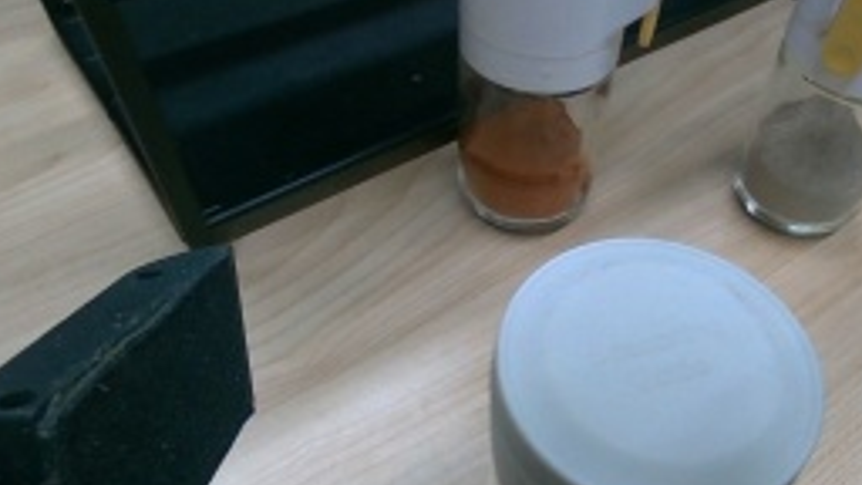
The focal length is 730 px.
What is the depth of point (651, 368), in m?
0.124
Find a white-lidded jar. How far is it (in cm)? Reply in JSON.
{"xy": [658, 385], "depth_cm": 12.2}
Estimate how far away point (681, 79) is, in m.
0.403
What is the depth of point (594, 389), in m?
0.121
